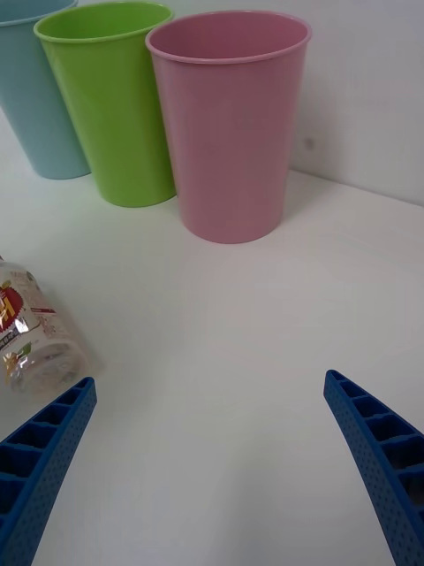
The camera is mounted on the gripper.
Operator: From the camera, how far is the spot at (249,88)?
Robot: Estimated at 12.5 in.
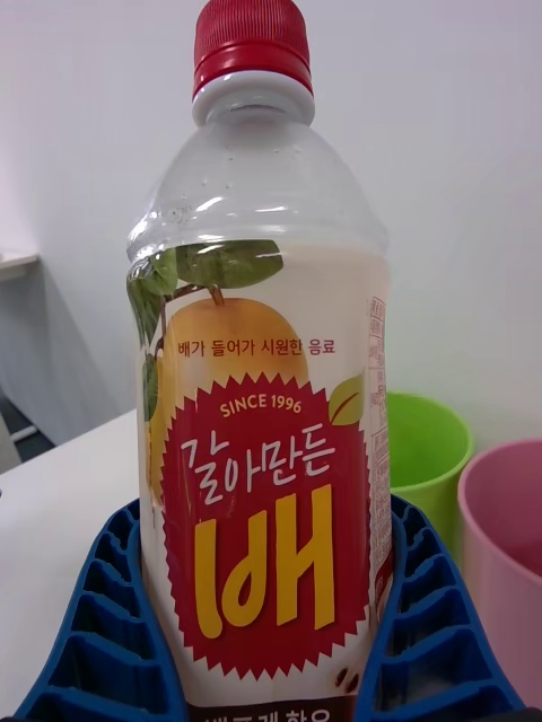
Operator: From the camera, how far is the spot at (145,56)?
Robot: Estimated at 27.5 in.
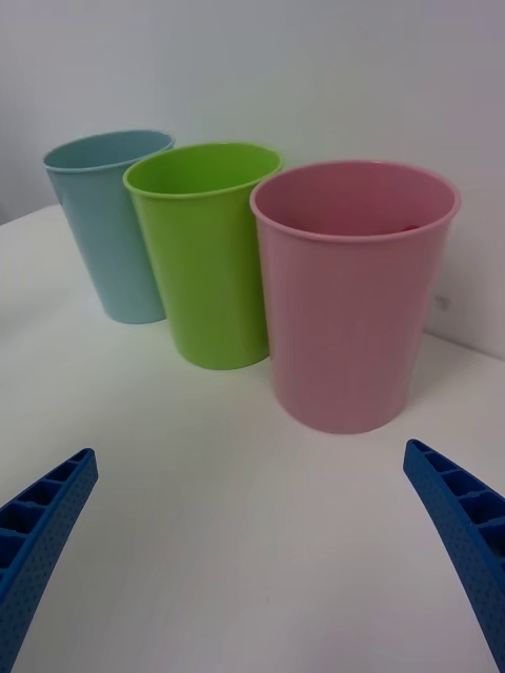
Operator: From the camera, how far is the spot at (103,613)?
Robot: Estimated at 12.4 in.
